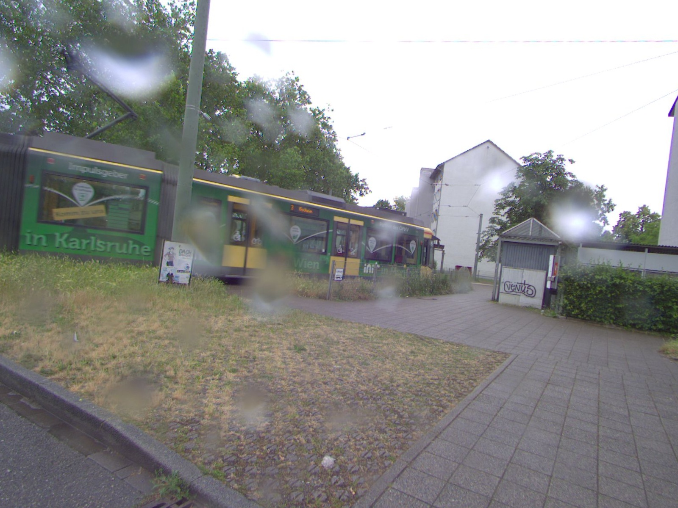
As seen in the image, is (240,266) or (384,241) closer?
(240,266)

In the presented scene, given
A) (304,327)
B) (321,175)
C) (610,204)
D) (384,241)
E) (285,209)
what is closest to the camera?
(304,327)

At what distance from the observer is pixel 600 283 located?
38.2ft

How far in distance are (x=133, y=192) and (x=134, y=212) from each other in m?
0.51

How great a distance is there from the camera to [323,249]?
15527mm

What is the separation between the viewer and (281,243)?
14.0 meters

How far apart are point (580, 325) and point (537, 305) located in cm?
375

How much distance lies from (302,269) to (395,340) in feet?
26.3

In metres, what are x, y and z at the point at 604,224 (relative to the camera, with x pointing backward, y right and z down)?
(-63.71, 41.69, -4.54)

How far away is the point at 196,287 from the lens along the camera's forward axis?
972 cm

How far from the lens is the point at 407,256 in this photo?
2037cm

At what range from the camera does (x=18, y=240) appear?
10.5 meters

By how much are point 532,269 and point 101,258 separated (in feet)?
45.8

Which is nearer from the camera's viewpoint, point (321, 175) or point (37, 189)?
point (37, 189)

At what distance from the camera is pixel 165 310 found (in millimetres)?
7677

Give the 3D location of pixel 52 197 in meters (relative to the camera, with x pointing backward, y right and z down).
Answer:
(-10.76, -7.05, -1.32)

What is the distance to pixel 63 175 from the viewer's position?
427 inches

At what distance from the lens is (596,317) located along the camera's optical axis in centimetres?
1173

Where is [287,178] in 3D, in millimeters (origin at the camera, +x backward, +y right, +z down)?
(-33044, -3987, -5679)

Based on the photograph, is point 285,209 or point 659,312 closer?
point 659,312

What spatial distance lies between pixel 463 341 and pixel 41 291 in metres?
7.22

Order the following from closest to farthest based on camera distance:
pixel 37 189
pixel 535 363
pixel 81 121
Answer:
pixel 535 363, pixel 37 189, pixel 81 121

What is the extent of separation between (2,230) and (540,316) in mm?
14541
